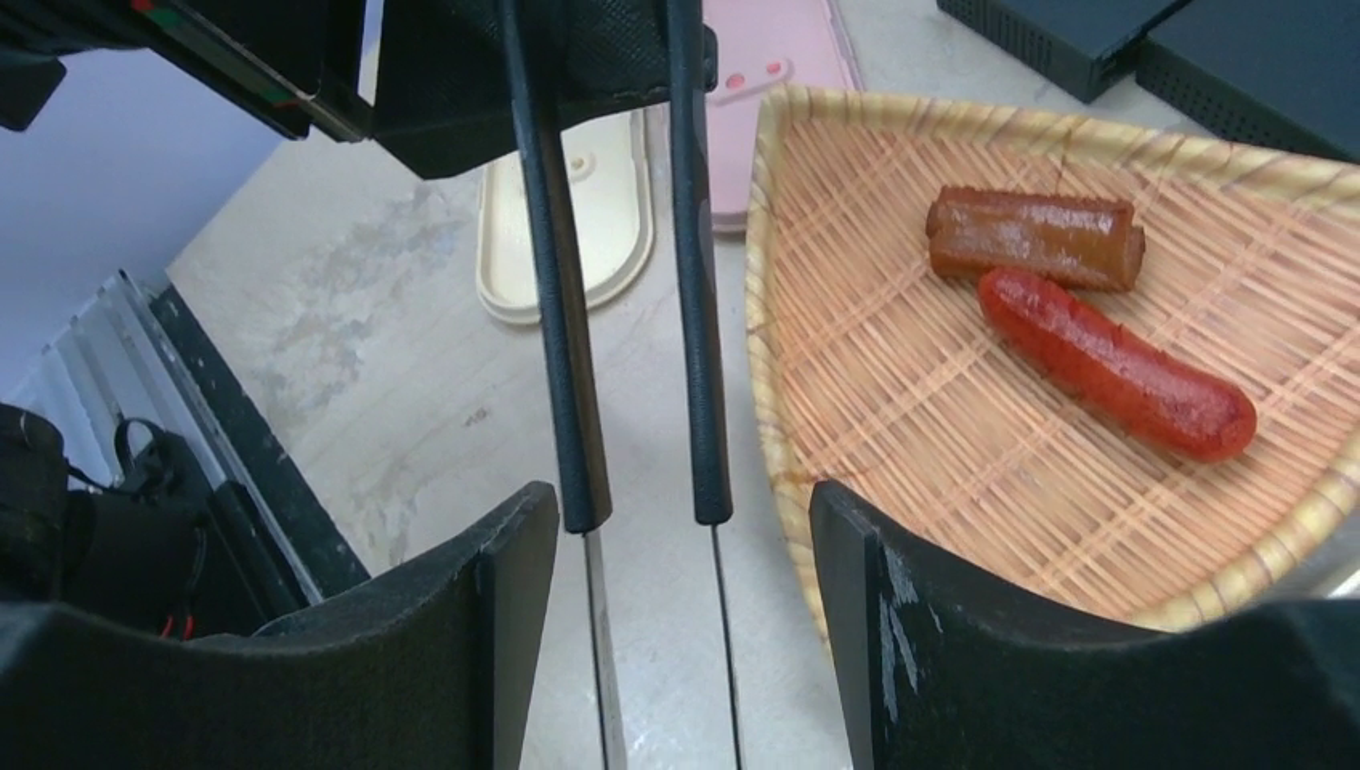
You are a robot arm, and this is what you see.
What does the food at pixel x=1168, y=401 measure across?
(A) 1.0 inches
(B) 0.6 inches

A

